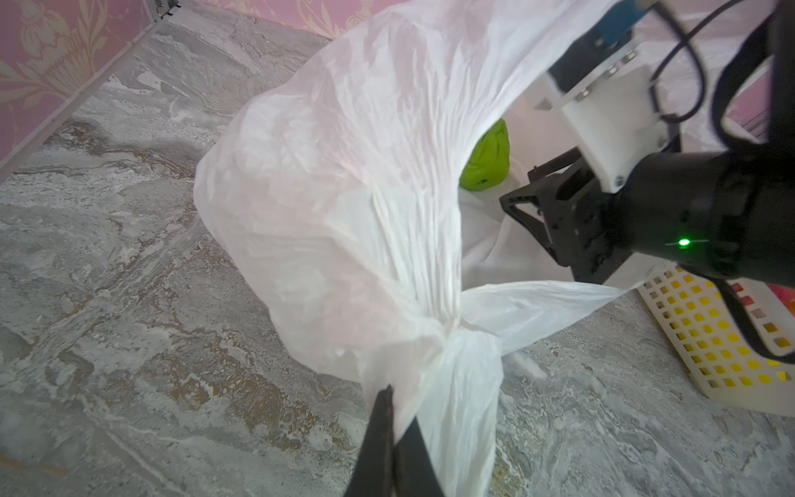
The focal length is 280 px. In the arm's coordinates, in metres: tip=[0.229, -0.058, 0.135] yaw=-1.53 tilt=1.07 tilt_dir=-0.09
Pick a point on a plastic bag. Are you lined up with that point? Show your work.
Plastic bag: pixel (324, 133)
Going straight down, the gripper lands at: (349, 426)
Error right in the picture ~ -0.035 m
Error up in the picture ~ 0.094 m
Picture right, in the arm's axes = (cos(yaw), sin(yaw)) = (cos(-1.53), sin(-1.53)) = (0.041, -0.999)
Picture up, in the arm's axes = (-sin(yaw), cos(yaw)) = (0.999, 0.041)
Move = error right * picture right + error up * picture up = -0.035 * (0.041, -0.999) + 0.094 * (0.999, 0.041) = (0.092, 0.039) m
Goal = tip + move = (0.229, -0.058) + (0.092, 0.039) = (0.321, -0.019) m
Length of the move = sqrt(0.092**2 + 0.039**2) = 0.100 m
Lined up (within 0.02 m)? 0.100 >= 0.02, so no
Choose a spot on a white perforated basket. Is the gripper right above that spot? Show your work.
White perforated basket: pixel (713, 356)
Going straight down, the gripper lands at: (349, 426)
Error right in the picture ~ 0.332 m
Error up in the picture ~ 0.050 m
Picture right, in the arm's axes = (cos(yaw), sin(yaw)) = (cos(-1.53), sin(-1.53)) = (0.041, -0.999)
Picture up, in the arm's axes = (-sin(yaw), cos(yaw)) = (0.999, 0.041)
Move = error right * picture right + error up * picture up = 0.332 * (0.041, -0.999) + 0.050 * (0.999, 0.041) = (0.064, -0.330) m
Goal = tip + move = (0.229, -0.058) + (0.064, -0.330) = (0.293, -0.388) m
Length of the move = sqrt(0.064**2 + (-0.330)**2) = 0.336 m
Lined up (within 0.02 m)? 0.336 >= 0.02, so no
